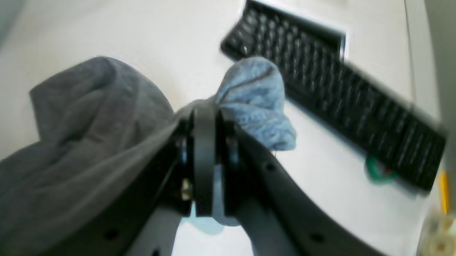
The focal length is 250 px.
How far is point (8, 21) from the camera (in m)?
0.374
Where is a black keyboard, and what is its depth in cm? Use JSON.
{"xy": [330, 94], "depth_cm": 44.2}
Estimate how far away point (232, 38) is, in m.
0.444
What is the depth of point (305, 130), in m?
0.426
